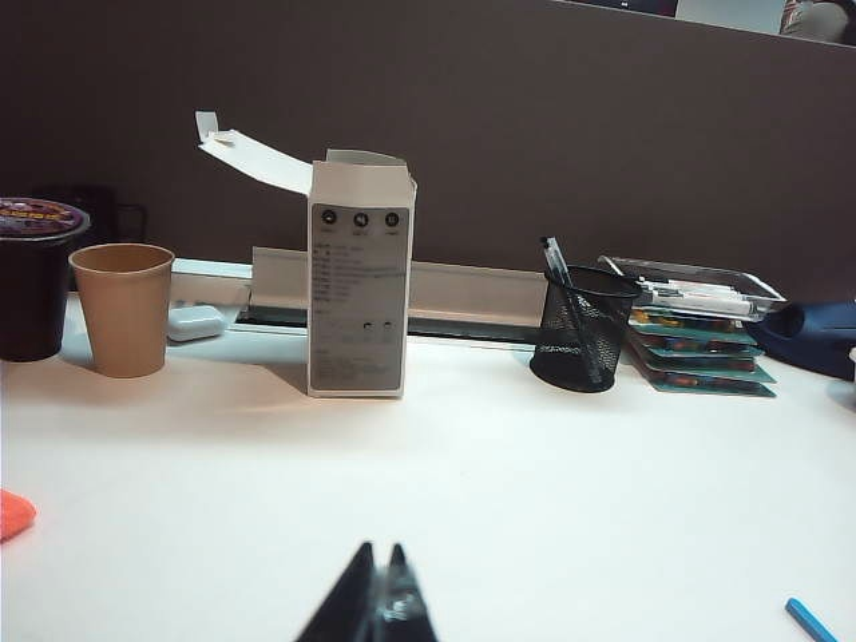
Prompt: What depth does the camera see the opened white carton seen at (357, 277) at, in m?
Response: 0.46 metres

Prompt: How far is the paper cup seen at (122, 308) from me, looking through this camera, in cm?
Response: 47 centimetres

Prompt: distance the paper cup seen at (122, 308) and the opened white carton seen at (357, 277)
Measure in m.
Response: 0.18 metres

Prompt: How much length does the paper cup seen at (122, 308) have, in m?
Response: 0.11 metres

